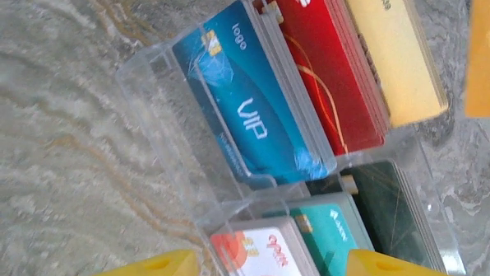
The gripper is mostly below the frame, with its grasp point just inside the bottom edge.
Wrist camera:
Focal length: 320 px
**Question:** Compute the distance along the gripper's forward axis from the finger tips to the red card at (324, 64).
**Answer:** 90 millimeters

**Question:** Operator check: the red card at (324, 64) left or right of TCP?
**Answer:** right

